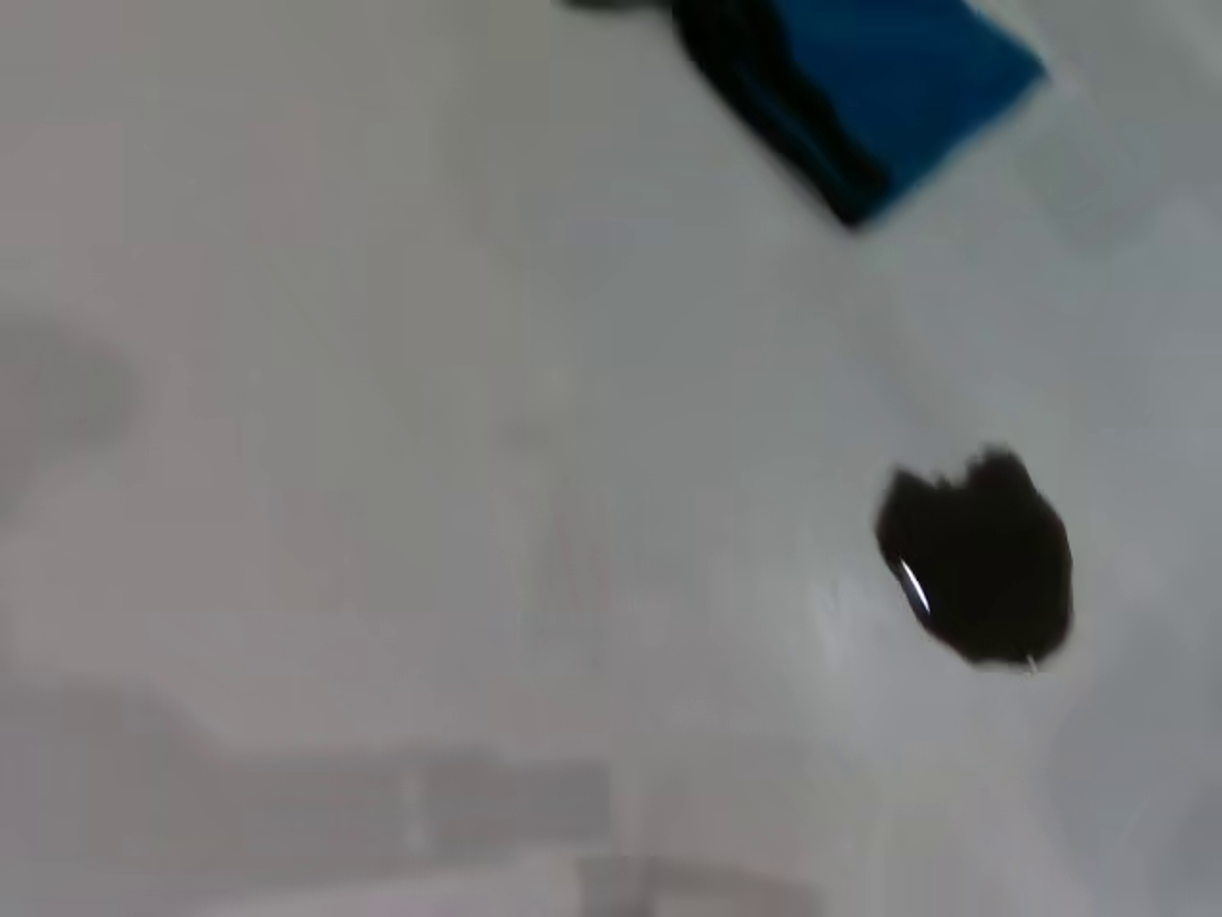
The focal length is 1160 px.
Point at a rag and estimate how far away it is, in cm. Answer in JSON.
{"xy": [879, 77], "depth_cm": 42.8}
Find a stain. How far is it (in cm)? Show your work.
Location: (976, 558)
Edge pixels: (939, 479), (1041, 662)
Apparent span = sqrt((1041 - 939)^2 + (662 - 479)^2) = 210 px
Physical span ≈ 6.8 cm
Distance from the camera = focal length * physical span / apparent span = 1160 * 6.8 / 210 = 37.6 cm
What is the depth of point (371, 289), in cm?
33.0
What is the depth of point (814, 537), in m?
0.361
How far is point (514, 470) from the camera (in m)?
0.328
